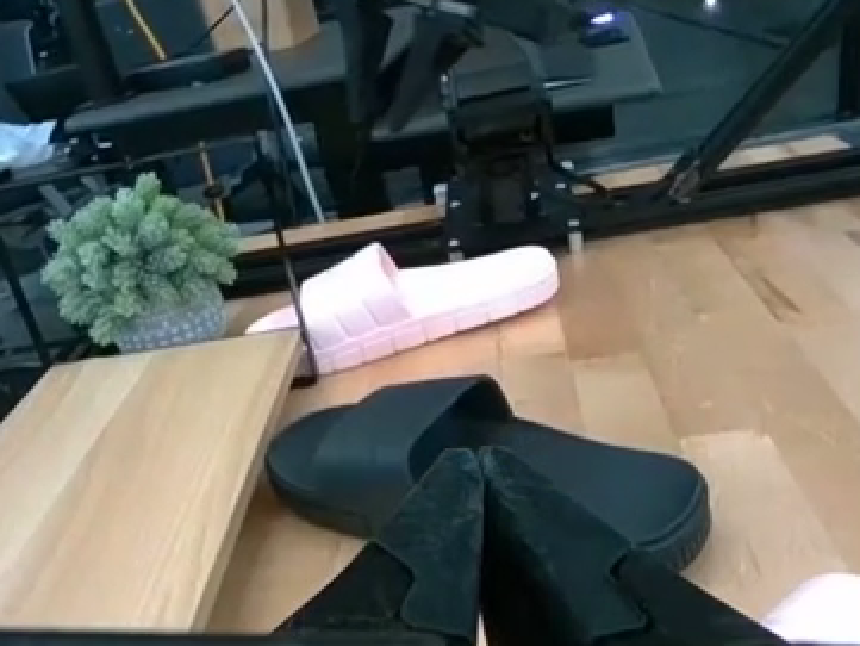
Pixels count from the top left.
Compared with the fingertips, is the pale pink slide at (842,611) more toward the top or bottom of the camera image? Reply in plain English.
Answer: The pale pink slide at (842,611) is closer to the bottom edge than the fingertips.
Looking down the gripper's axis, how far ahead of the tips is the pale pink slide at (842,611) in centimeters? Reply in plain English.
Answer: The remaining forward travel before the fingers are even with the pale pink slide at (842,611) is 7.7 centimetres.
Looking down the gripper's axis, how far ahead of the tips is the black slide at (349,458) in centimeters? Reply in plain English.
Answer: The remaining forward travel before the fingers are even with the black slide at (349,458) is 25.7 centimetres.
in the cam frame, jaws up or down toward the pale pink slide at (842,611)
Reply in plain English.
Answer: In image space, the end effector points at the pale pink slide at (842,611) after moving down.
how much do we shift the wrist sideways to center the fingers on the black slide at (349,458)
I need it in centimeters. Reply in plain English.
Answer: To line the gripper up with the black slide at (349,458), it needs to move 4.1 centimetres left.
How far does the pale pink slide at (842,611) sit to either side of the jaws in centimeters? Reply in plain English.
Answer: Measured sideways from the fingers, the position of the pale pink slide at (842,611) is 10.9 centimetres right.
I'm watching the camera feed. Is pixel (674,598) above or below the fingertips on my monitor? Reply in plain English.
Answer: In the picture, pixel (674,598) is below the fingertips.
